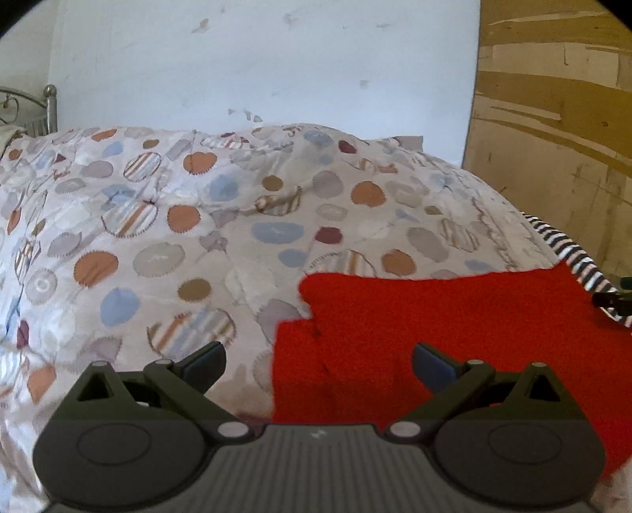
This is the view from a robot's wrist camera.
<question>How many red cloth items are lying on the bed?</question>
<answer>One</answer>
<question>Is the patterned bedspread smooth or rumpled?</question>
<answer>Rumpled</answer>
<question>Depth of the spotted bedspread at column 189, row 236 from the viewer (cm)? A rough figure will do. Leave out the unit.</question>
<answer>36</answer>
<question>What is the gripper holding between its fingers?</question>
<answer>Nothing</answer>
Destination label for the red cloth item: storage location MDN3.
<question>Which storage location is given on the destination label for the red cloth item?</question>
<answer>The storage location given for the red cloth item is MDN3.</answer>
<question>What is the distance between the camera and point column 526, row 194 (cm)? A rough figure will do. Leave out the unit.</question>
<answer>95</answer>
